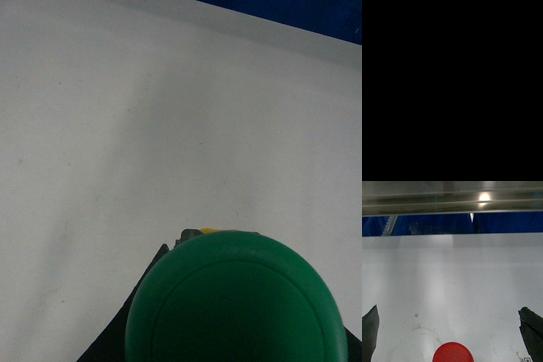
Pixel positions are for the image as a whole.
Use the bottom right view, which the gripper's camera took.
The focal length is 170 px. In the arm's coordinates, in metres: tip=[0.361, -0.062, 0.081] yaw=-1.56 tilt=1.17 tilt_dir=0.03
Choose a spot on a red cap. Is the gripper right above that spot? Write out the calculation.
Red cap: pixel (453, 359)
Spot straight below the gripper: (447, 349)
Error right in the picture ~ 0.006 m
Error up in the picture ~ -0.009 m
Picture right, in the arm's axes = (cos(yaw), sin(yaw)) = (cos(-1.56), sin(-1.56)) = (0.011, -1.000)
Picture up, in the arm's axes = (-sin(yaw), cos(yaw)) = (1.000, 0.011)
Move = error right * picture right + error up * picture up = 0.006 * (0.011, -1.000) + (-0.009) * (1.000, 0.011) = (-0.009, -0.006) m
Goal = tip + move = (0.361, -0.062) + (-0.009, -0.006) = (0.352, -0.068) m
Length of the move = sqrt((-0.009)**2 + (-0.006)**2) = 0.011 m
Lined up (within 0.02 m)? 0.011 < 0.02, so yes
